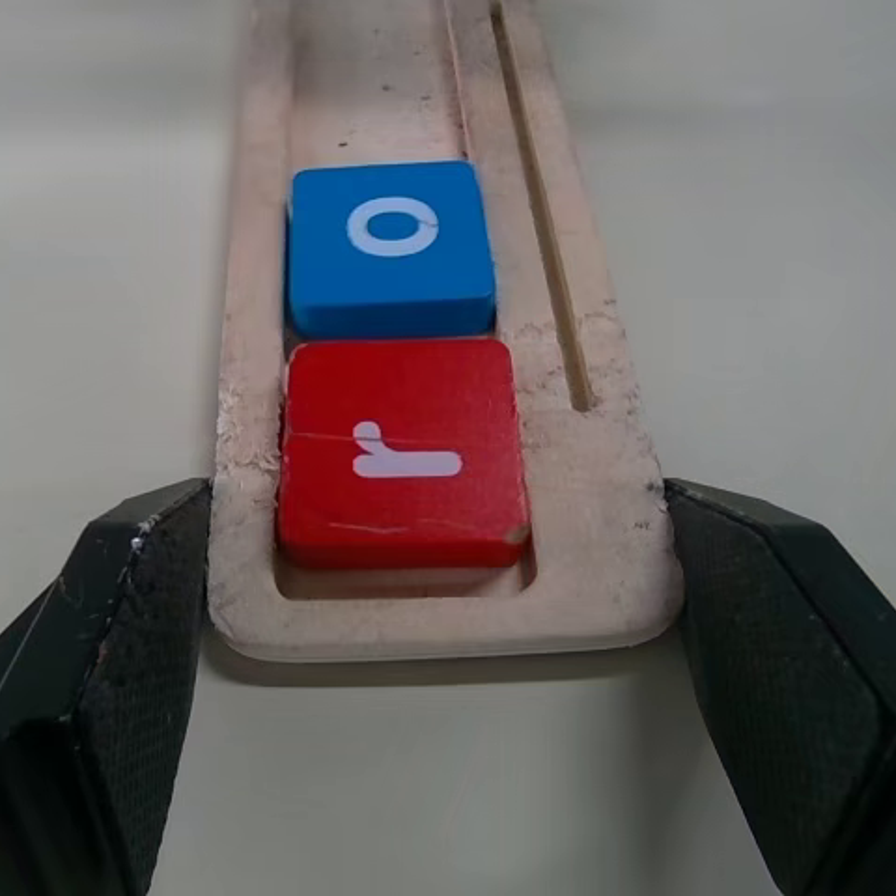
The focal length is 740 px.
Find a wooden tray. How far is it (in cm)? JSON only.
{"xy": [353, 83], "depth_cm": 14.8}
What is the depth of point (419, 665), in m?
0.096
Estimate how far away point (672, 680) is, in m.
0.095
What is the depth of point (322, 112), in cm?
14.4
